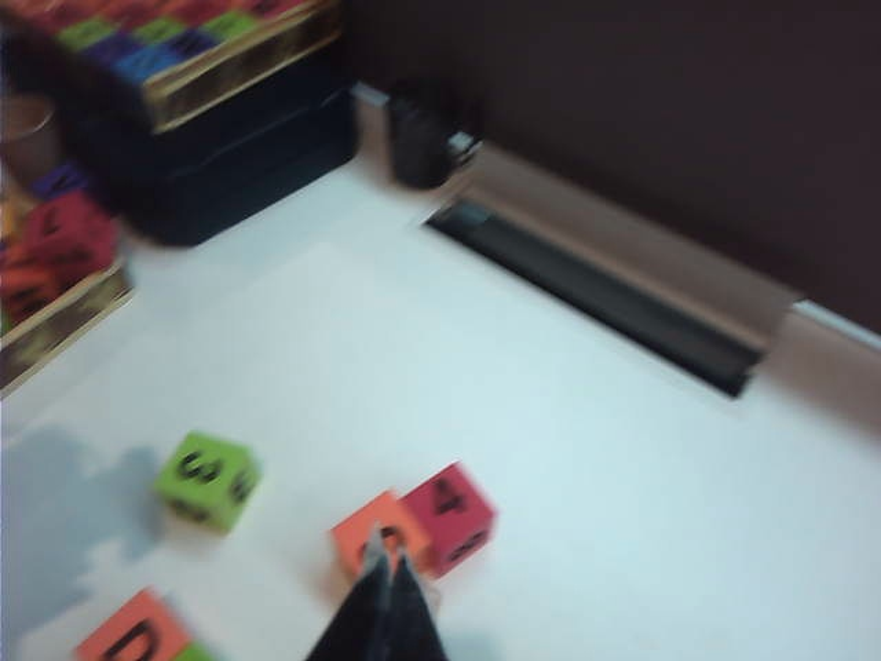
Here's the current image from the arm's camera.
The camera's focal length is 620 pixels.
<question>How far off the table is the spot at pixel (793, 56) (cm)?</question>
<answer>Roughly 24.2 centimeters</answer>
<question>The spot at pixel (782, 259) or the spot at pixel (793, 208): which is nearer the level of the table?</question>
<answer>The spot at pixel (782, 259)</answer>
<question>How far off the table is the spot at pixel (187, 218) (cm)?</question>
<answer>Roughly 4.5 centimeters</answer>
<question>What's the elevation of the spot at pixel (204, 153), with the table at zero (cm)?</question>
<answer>Roughly 9.3 centimeters</answer>
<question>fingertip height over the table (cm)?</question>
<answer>Roughly 38.3 centimeters</answer>
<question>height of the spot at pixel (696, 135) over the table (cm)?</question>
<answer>Roughly 14.9 centimeters</answer>
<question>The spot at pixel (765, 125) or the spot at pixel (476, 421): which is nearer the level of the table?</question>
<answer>The spot at pixel (476, 421)</answer>
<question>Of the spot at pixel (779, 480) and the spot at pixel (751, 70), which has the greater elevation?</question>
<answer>The spot at pixel (751, 70)</answer>
